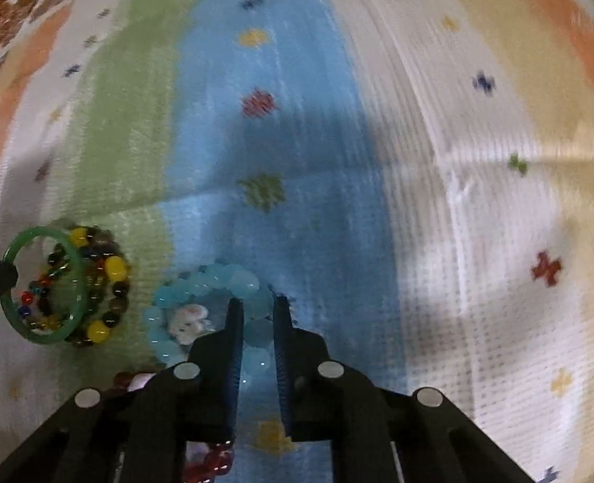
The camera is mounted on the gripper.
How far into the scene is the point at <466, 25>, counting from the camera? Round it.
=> 17 centimetres.
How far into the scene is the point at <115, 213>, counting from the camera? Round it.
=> 17 centimetres.
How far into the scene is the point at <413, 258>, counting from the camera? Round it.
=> 14 centimetres.
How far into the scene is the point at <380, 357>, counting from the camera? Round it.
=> 13 centimetres.
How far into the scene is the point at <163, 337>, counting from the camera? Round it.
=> 14 centimetres.
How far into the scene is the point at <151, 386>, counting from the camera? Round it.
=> 7 centimetres.
